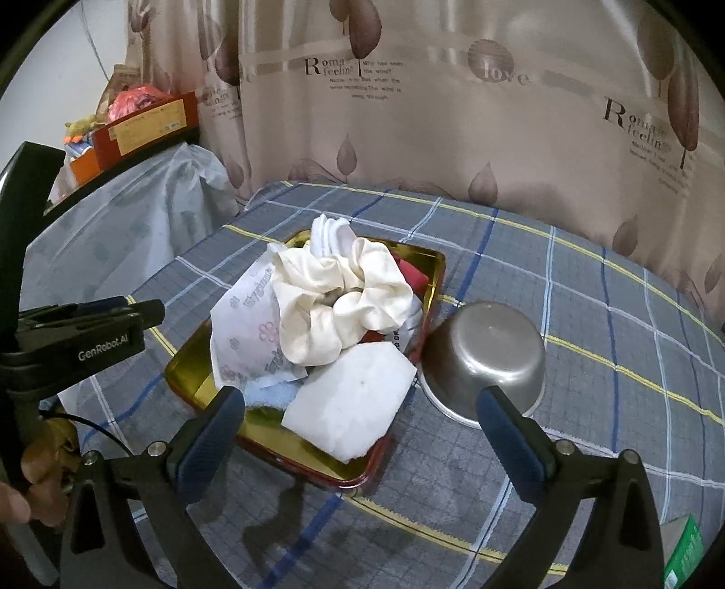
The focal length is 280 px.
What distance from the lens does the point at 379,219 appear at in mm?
429

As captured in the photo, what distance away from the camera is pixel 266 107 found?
1.489 feet

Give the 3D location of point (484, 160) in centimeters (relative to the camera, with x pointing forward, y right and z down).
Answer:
(38.0, 20.2, -24.1)

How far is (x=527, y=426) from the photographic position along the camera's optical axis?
0.071 metres

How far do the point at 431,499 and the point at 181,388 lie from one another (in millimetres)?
213

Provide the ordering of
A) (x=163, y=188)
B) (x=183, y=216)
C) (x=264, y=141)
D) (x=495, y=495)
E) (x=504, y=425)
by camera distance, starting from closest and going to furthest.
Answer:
(x=504, y=425) → (x=495, y=495) → (x=264, y=141) → (x=163, y=188) → (x=183, y=216)

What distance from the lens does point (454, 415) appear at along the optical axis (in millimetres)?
200

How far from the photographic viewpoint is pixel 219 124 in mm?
469

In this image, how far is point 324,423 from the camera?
0.139 meters

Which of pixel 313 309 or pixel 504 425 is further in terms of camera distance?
pixel 313 309

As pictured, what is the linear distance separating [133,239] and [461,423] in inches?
34.83

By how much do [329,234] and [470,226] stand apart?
293 millimetres

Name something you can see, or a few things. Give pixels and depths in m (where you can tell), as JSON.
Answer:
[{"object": "green box", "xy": [684, 553]}, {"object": "printed white wrapper", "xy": [245, 335], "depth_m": 0.187}, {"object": "patterned curtain", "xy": [453, 113], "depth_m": 0.350}, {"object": "white cloth", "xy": [329, 231], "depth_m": 0.200}, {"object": "upturned steel bowl", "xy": [485, 358], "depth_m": 0.192}, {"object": "gold-lined red tin tray", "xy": [190, 376], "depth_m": 0.208}]

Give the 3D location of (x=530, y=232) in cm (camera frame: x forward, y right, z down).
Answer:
(37.9, 27.5, -12.2)

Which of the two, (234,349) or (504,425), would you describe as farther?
(234,349)

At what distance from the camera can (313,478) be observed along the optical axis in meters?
0.134

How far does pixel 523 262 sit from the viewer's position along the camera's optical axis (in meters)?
0.339

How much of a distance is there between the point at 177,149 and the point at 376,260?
0.844 m
